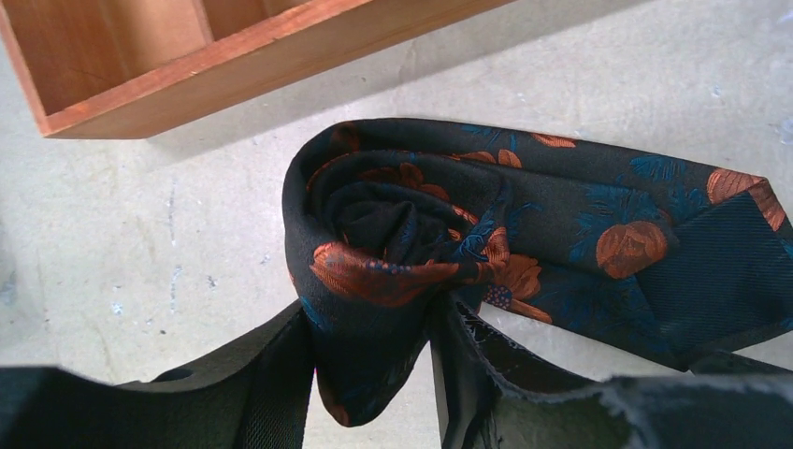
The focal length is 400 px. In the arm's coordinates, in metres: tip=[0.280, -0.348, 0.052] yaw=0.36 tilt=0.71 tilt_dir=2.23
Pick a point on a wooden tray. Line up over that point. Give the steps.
Wooden tray: at (130, 65)
Going straight down, the gripper lands at: (381, 296)
Error right in the image ~ -0.137 m
Error up in the image ~ 0.095 m
Image right, in the arm's axes = (cos(yaw), sin(yaw)) = (cos(0.36), sin(0.36)) = (0.936, 0.352)
Image up, in the arm's axes = (-sin(yaw), cos(yaw)) = (-0.352, 0.936)
Move = error right * image right + error up * image up = -0.137 * (0.936, 0.352) + 0.095 * (-0.352, 0.936) = (-0.162, 0.041) m
Target = tip + move = (0.280, -0.348) + (-0.162, 0.041) = (0.118, -0.307) m
Distance to move = sqrt((-0.162)**2 + 0.041**2) = 0.167 m
Lined up before moving (within 0.02 m)? 0.167 >= 0.02, so no
